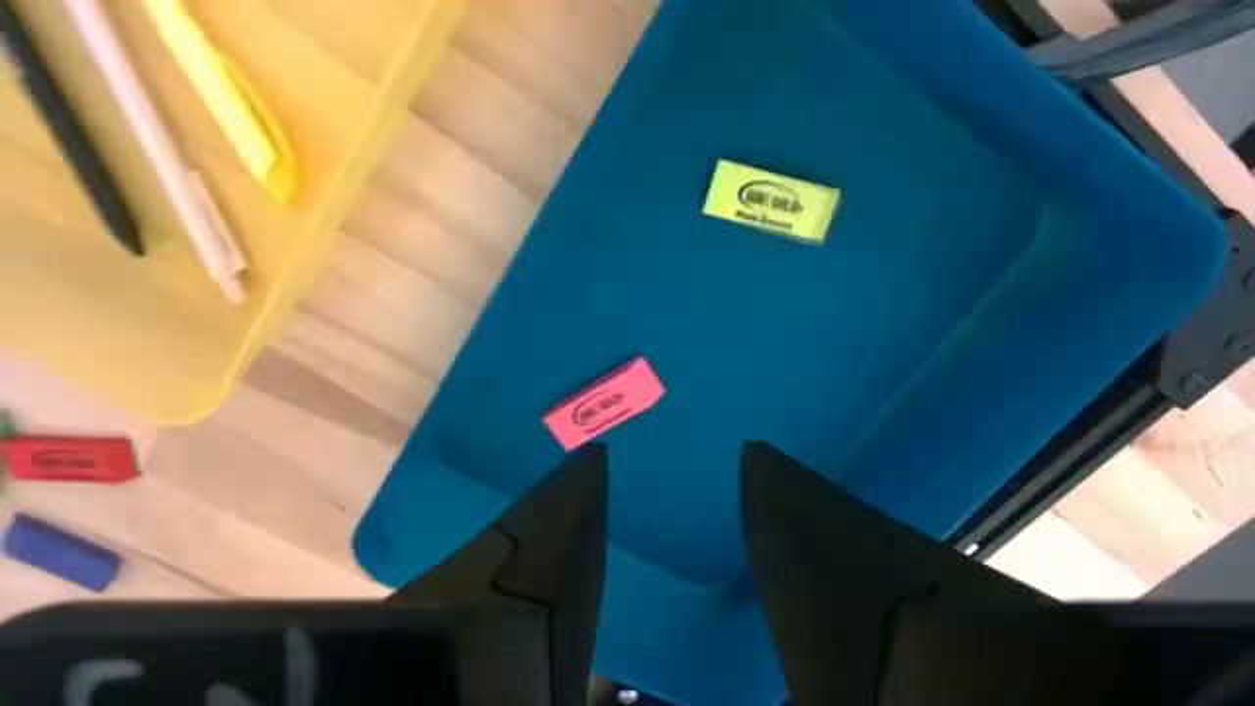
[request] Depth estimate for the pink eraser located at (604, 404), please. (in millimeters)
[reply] 274 millimeters
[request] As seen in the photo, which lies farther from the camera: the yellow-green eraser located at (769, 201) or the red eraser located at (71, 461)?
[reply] the red eraser
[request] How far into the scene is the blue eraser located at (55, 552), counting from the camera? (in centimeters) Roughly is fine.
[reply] 30 centimeters
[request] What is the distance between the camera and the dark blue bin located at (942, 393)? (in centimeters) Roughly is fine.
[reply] 27 centimeters
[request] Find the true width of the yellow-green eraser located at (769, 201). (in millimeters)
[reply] 20 millimeters
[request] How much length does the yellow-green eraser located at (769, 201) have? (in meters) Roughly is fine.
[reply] 0.05 meters
